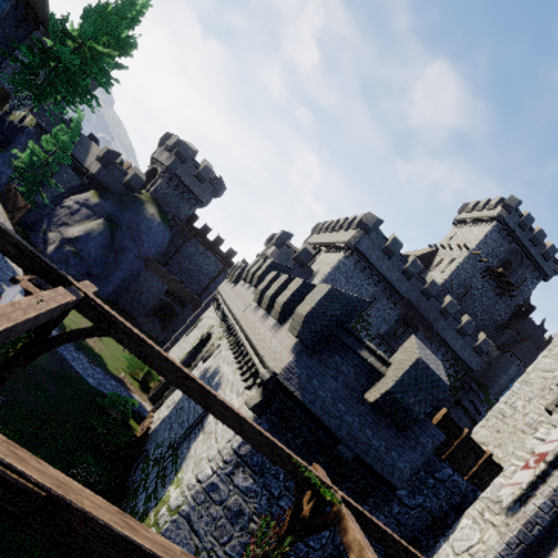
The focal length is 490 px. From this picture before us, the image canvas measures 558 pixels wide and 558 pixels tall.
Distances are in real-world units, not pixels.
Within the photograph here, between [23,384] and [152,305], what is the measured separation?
103 feet

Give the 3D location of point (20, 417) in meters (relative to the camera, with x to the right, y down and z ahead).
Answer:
(-10.10, 5.61, 19.81)

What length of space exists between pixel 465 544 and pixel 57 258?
150ft

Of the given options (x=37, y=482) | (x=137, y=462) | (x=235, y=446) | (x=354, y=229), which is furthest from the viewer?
(x=354, y=229)

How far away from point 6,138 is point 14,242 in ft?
115

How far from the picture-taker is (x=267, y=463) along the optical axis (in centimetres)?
1400

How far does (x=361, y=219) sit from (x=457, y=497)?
37.5 meters

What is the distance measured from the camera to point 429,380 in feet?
41.1

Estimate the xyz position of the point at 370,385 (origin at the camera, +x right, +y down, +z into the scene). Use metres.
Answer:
(2.59, 3.04, 13.33)

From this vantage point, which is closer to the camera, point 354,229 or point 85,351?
point 85,351

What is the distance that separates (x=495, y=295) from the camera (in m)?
57.5

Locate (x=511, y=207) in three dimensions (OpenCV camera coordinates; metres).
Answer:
(26.89, -7.93, 56.23)

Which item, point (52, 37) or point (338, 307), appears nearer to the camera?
point (338, 307)

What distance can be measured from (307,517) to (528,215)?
56.4 m

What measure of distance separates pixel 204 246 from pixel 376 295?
22476mm

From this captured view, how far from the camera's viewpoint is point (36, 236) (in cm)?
4934

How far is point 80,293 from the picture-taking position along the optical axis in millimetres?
8441

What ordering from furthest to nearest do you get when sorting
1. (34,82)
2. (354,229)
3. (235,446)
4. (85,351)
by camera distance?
(354,229) → (34,82) → (85,351) → (235,446)

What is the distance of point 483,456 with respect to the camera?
1464 centimetres

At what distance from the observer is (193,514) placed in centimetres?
1421

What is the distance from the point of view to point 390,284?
48.9 meters

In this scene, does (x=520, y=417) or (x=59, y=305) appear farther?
(x=520, y=417)

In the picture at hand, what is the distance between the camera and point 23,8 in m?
34.6
